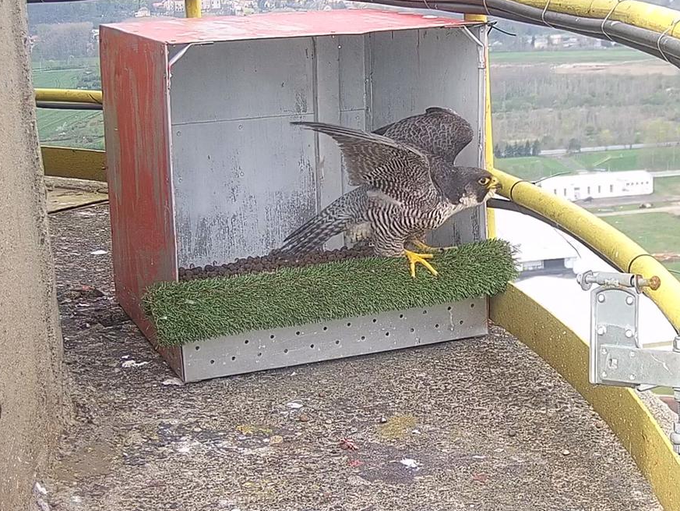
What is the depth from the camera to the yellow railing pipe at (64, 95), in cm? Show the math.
Opposite edges: (34, 94), (102, 97)
Actual span across the view ≈ 30.5 cm
Apparent span = √((102 - 34)² + (97 - 94)²) = 68 px
Focal length ≈ 1130 px
Distance from the camera = focal length · actual span / apparent span = 1130 · 30.5 / 68 = 506.8 cm
